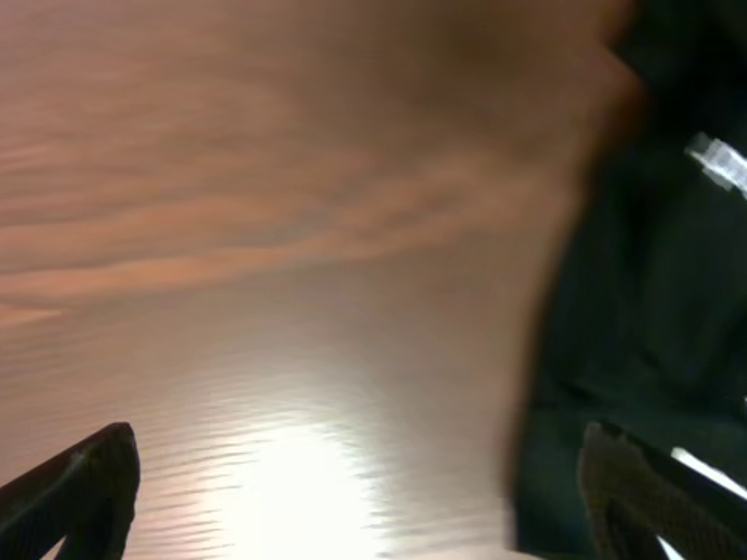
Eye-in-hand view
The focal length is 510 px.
What lateral offset do the fingertips have to make up to be aligned with the black fabric at [704, 318]?

Right: 14.3 cm.

By how much should the gripper move forward to bring its tips level with the black fabric at [704, 318]?

~11.0 cm.

